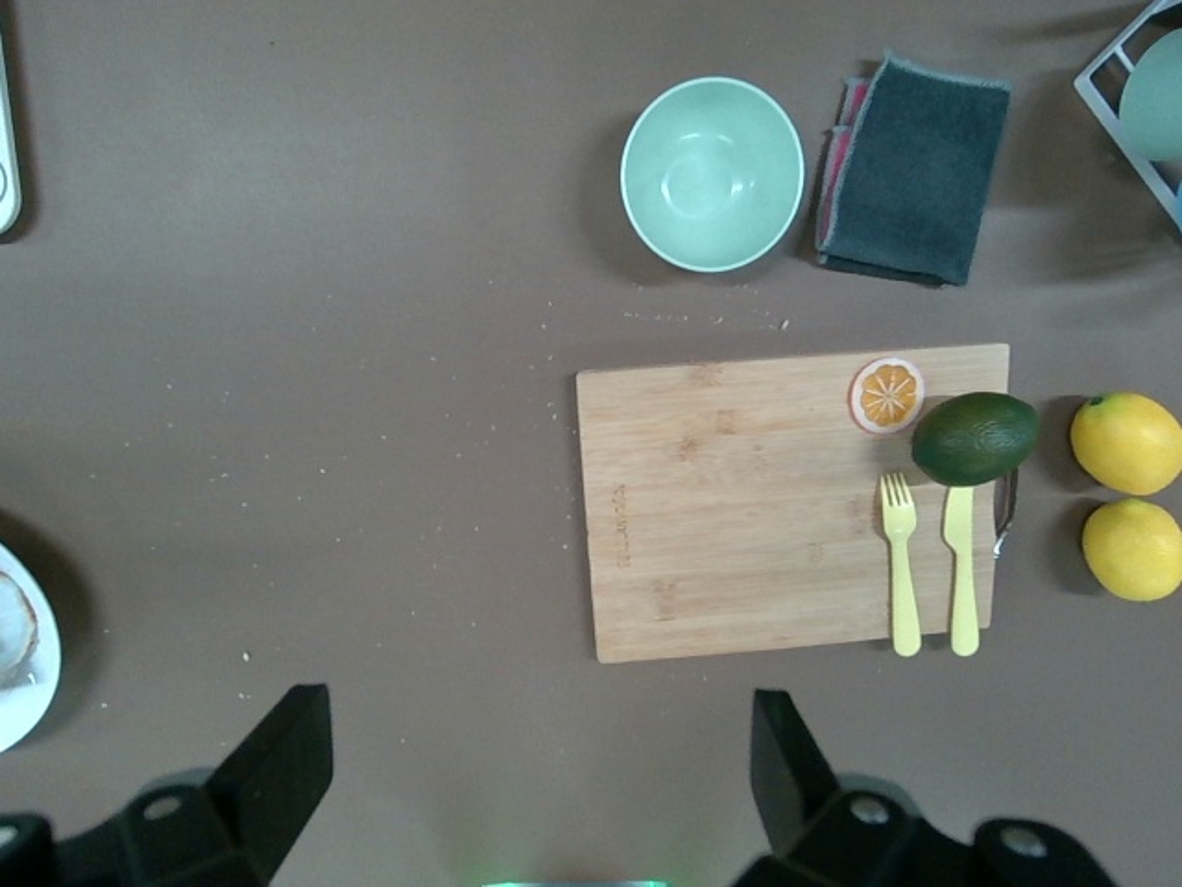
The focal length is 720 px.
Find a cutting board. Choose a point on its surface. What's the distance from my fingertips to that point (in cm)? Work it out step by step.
Where the fingertips would meet: at (548, 706), depth ≈ 16.4 cm
Cutting board: at (735, 540), depth ≈ 56.1 cm
Forward = object depth - fingertip depth = 56.1 - 16.4 = 39.7 cm
Right of the fingertips ≈ 12.1 cm
Down from the fingertips ≈ 1.4 cm
Straight-line distance = √(forward² + right² + down²) = √(39.7² + 12.1² + 1.4²) = 41.5 cm
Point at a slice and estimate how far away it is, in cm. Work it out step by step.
Pixel: (889, 387)
Edge pixels: (887, 357), (887, 433)
Size in pixels = 433 - 357 = 76 px
Real size ≈ 5.7 cm
Distance from the camera = focal length × real size / size in pixels = 720 × 5.7 / 76 = 54.0 cm
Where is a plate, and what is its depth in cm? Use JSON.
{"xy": [30, 684], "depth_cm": 54.7}
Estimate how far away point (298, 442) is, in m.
0.542
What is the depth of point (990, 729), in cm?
62.6
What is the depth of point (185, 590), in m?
0.566
